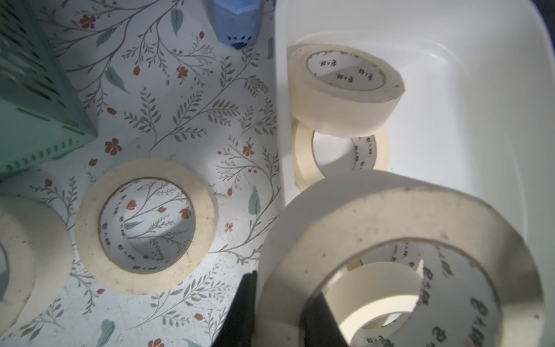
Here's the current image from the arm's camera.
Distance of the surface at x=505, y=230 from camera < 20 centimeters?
Yes.
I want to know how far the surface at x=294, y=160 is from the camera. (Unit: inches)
8.7 inches.
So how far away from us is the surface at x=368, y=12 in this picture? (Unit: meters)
0.229 meters.
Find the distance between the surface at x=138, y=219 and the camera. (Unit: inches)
8.1 inches.
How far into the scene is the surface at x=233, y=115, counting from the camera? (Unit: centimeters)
23.4 centimeters.
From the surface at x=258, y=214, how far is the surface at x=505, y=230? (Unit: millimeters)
193 millimeters.
